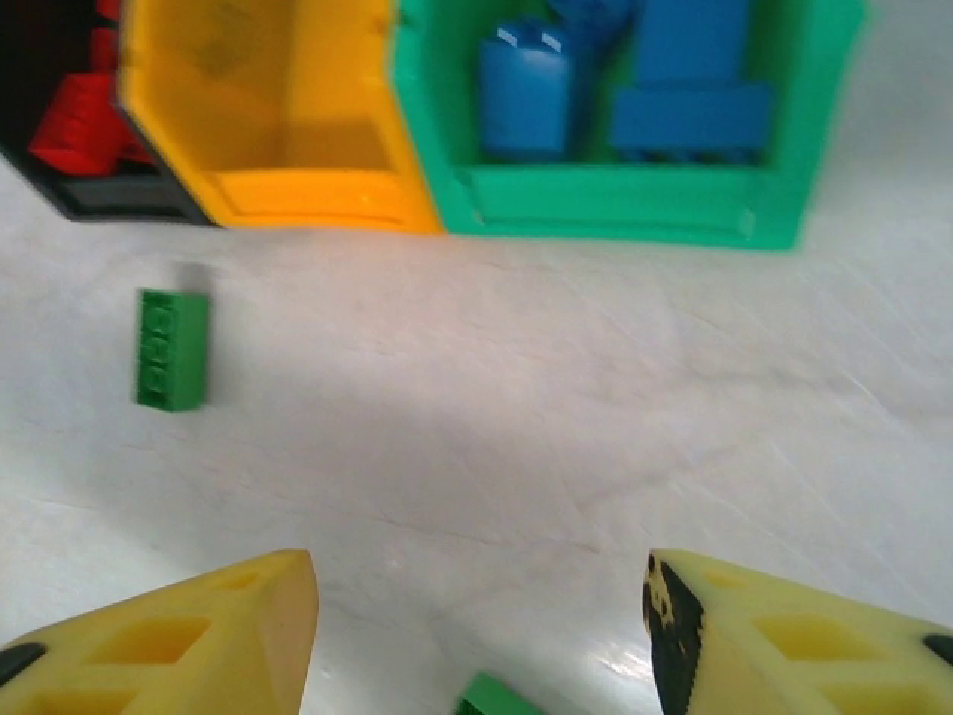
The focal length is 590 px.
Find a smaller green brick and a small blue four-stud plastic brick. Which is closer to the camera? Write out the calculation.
Smaller green brick: pixel (173, 319), depth ~ 30.7 cm
Small blue four-stud plastic brick: pixel (533, 70), depth ~ 19.3 cm
Compare the depths: 19.3 < 30.7
Answer: small blue four-stud plastic brick
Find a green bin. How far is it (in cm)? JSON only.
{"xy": [597, 197], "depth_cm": 18.9}
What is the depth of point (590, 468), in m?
0.236
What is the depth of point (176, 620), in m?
0.070
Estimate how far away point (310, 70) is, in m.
0.283
